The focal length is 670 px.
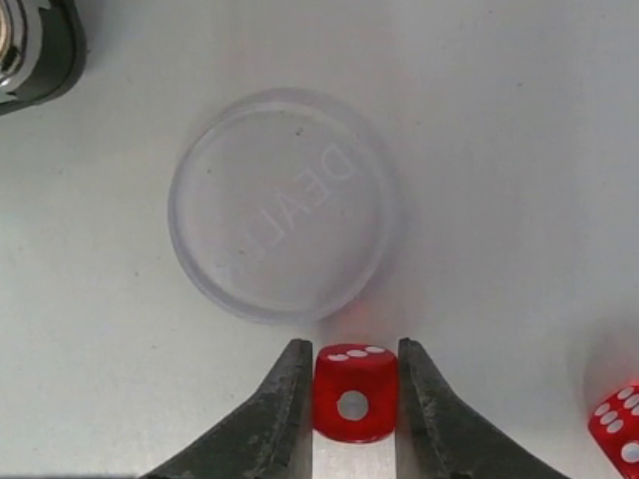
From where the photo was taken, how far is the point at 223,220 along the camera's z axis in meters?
0.158

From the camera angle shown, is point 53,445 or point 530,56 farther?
point 53,445

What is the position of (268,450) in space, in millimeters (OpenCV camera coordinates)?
(-6, 27, 85)

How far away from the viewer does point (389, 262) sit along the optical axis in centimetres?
15.4

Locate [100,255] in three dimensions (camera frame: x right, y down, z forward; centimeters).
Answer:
(-5.2, 0.4, 16.3)

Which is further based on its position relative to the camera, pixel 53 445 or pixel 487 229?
pixel 53 445

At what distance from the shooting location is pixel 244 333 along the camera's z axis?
161 mm

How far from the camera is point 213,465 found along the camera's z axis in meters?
0.079

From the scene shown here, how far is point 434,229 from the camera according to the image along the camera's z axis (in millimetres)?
152

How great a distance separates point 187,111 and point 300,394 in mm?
77

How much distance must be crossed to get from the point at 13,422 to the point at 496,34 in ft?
0.489

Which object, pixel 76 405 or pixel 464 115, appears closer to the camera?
pixel 464 115

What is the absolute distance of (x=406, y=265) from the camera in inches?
6.04

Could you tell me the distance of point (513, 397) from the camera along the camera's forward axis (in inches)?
6.03

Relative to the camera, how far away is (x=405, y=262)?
0.503ft

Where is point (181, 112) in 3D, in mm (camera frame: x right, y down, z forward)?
(-31, -29, 157)

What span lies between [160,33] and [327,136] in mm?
44

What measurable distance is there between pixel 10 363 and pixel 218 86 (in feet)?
0.282

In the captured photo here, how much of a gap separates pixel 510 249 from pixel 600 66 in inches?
1.73

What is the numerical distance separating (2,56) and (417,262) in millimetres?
92

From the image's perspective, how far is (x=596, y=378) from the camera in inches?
5.91
